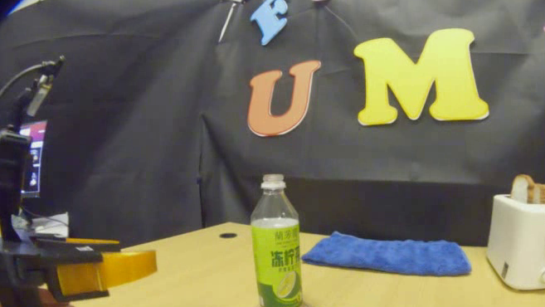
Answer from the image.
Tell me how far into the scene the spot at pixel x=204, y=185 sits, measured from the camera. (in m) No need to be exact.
1.10
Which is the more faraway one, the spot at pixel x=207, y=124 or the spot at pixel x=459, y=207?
spot at pixel x=207, y=124
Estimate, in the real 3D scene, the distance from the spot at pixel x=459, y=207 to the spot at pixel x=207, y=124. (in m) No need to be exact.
1.01
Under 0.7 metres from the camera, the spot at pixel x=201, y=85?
No
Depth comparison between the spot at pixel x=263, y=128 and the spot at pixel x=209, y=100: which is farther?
spot at pixel x=209, y=100
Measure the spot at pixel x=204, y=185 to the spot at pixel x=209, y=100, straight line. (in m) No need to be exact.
0.43
